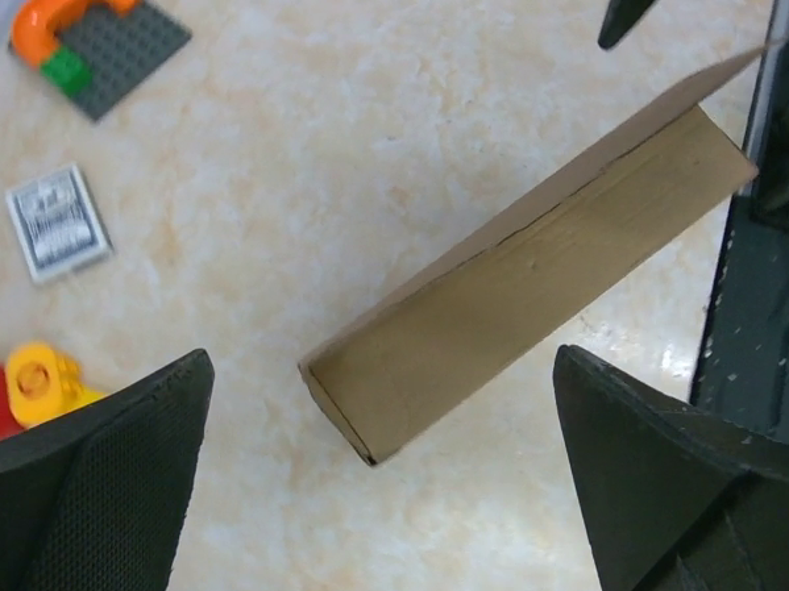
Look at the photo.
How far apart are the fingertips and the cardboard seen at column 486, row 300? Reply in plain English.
Approximately 14.2 centimeters.
